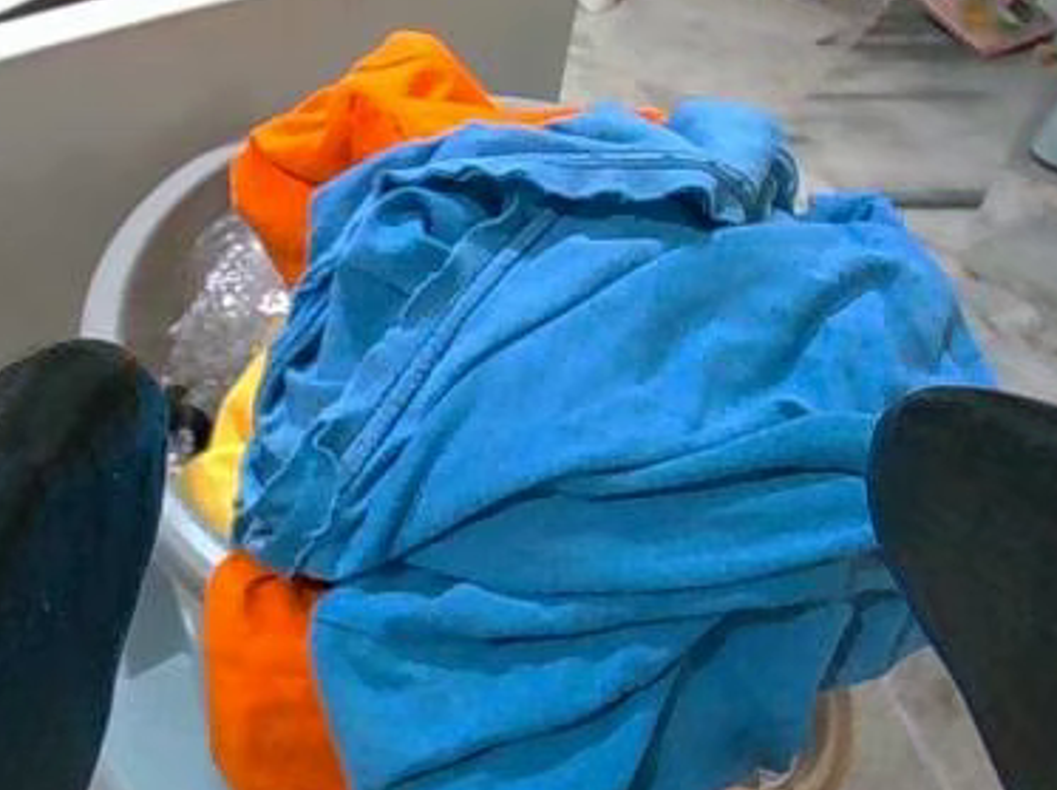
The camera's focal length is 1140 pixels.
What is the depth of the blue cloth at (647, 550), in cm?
33.5
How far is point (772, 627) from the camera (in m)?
0.302
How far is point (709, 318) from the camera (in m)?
0.334
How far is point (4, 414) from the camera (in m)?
0.080
